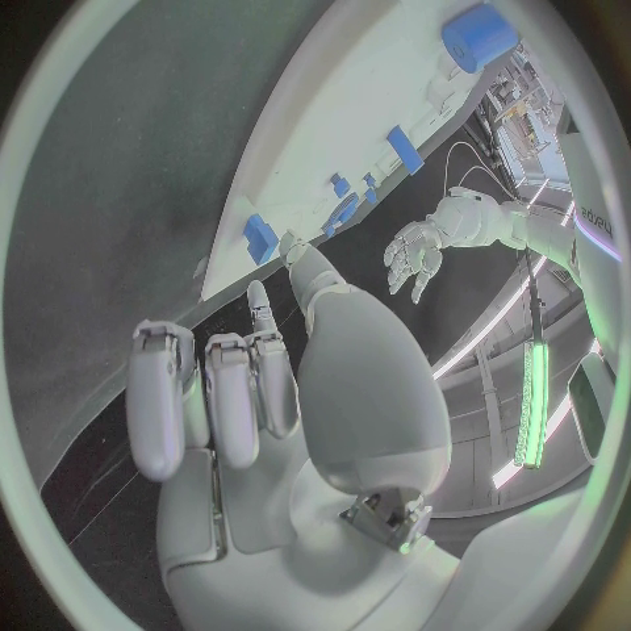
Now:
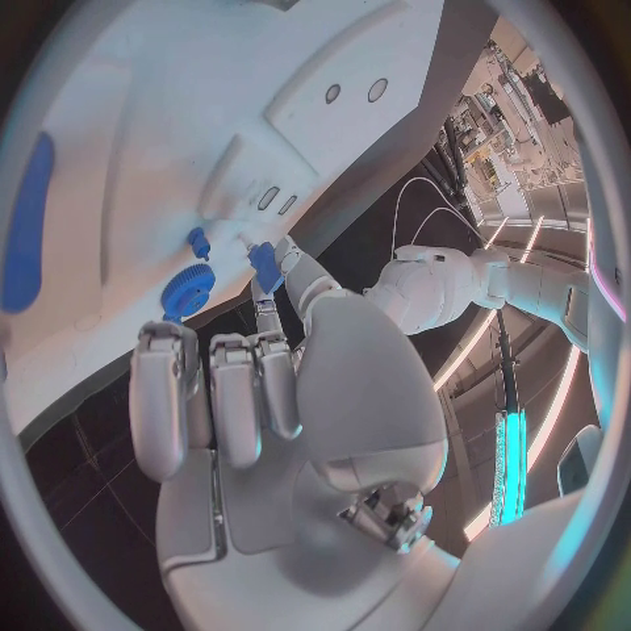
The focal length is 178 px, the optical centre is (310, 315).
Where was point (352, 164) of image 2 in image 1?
[423, 143]
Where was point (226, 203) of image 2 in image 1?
[383, 165]
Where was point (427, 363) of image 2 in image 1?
[467, 311]
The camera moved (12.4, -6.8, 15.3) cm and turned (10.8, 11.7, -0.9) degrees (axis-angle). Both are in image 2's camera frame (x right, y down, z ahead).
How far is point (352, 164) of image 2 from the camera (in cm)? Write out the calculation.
In image 1: (423, 143)
Lens distortion: too large to triangulate
Depth ≈ 20.7 cm
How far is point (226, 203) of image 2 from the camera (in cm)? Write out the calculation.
In image 1: (383, 165)
Lens distortion: too large to triangulate
Depth ≈ 11.2 cm
